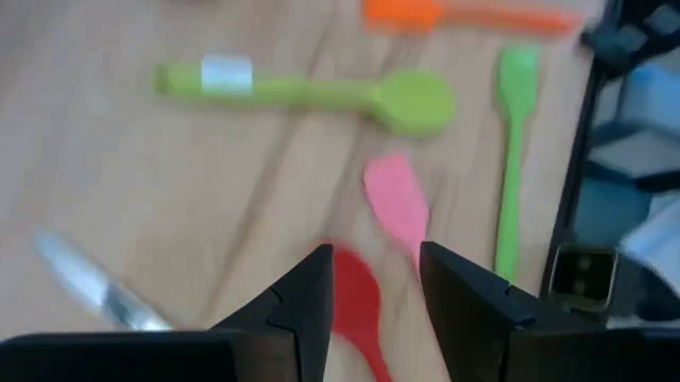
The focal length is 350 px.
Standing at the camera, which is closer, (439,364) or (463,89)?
(439,364)

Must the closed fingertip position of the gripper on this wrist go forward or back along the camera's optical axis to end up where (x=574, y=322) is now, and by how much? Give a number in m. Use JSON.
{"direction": "back", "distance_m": 0.050}

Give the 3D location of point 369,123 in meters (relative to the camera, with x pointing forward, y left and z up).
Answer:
(0.238, -0.018, 0.049)

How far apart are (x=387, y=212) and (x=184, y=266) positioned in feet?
0.424

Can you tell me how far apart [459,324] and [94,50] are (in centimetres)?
23.0

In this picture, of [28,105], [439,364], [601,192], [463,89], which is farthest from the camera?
[601,192]

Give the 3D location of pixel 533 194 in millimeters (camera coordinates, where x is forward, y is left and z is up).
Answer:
(275, -154, 0)

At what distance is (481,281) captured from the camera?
0.250 ft

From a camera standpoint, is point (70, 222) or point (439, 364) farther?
point (439, 364)

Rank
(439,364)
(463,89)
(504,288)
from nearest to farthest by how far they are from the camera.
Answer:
(504,288)
(439,364)
(463,89)

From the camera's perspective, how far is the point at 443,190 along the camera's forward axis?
250 mm

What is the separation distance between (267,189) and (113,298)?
10.0 centimetres

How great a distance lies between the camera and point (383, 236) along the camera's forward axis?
233mm

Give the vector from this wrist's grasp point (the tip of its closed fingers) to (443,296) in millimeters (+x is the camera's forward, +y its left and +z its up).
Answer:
(-22, -16, -7)

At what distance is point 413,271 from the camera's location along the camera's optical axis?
0.776 ft

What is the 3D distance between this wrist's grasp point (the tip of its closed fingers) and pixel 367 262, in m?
0.120

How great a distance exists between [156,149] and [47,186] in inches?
2.20

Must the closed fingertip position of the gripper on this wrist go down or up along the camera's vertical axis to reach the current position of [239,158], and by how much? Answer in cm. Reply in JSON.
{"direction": "up", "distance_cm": 4.1}

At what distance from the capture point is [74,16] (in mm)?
190

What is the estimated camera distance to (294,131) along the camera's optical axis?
0.222 meters

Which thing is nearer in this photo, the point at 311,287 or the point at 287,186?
the point at 311,287

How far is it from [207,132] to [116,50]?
0.067 metres

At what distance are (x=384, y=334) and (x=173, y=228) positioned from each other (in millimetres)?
146

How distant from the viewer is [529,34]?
0.292m

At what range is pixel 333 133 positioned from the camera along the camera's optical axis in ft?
0.753

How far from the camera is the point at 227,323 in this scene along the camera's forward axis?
2.41 inches

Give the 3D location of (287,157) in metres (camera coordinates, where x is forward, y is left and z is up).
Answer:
(0.218, 0.035, 0.023)
